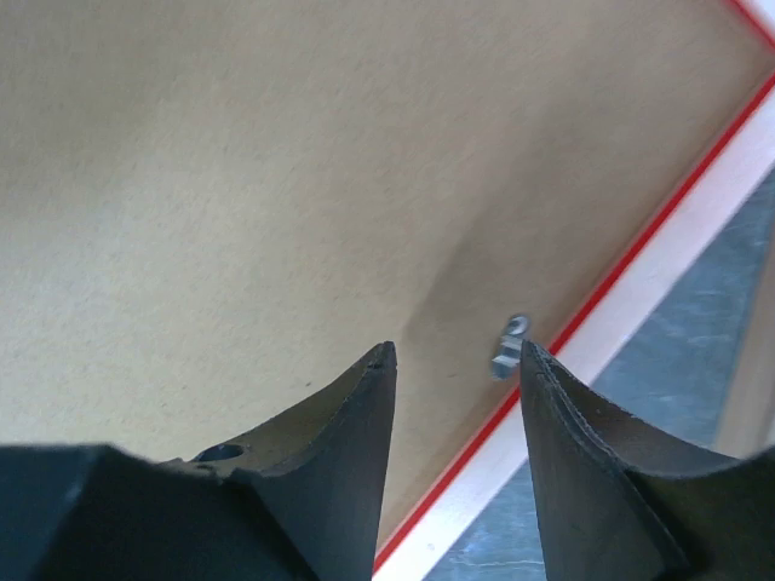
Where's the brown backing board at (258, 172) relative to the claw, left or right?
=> Left.
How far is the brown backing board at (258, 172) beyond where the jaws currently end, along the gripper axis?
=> 4.0 cm.
